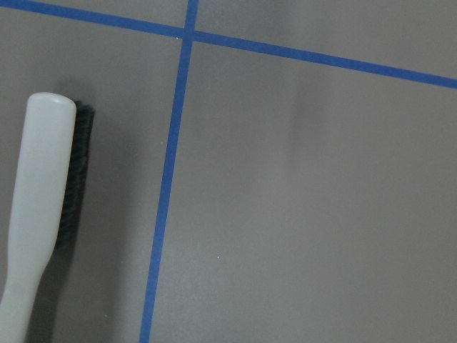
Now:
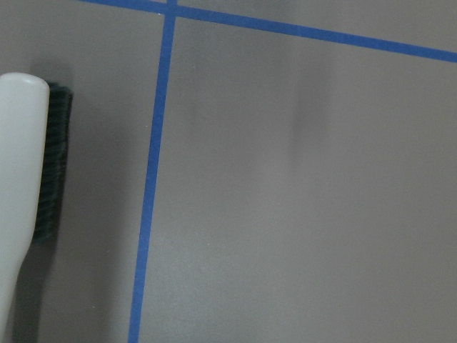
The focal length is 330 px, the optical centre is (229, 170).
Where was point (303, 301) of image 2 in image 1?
[308, 315]
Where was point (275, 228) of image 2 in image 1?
[283, 242]
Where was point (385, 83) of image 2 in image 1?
[388, 106]
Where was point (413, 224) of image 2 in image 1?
[414, 242]
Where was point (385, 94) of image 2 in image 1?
[389, 117]
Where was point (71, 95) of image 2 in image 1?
[93, 112]
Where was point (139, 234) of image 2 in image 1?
[152, 246]
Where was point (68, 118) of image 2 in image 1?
[88, 134]
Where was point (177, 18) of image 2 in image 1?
[194, 42]
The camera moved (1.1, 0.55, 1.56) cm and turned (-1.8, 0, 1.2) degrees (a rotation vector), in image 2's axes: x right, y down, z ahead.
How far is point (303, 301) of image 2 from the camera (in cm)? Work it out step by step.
Same point in image 1: (308, 315)
Lens distortion: small
With the camera's turn undone = (308, 315) rotated by (1.8, 0, -1.2) degrees = (310, 301)
Parallax in x = 310 - 303 = 7 px, too small to triangulate
Depth ≈ 33.8 cm
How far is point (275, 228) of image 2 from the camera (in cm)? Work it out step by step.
Same point in image 1: (283, 242)
Lens distortion: small
With the camera's turn undone = (283, 242) rotated by (1.8, 0, -1.2) degrees = (284, 230)
Parallax in x = 284 - 275 = 9 px, too small to triangulate
Depth ≈ 32.9 cm
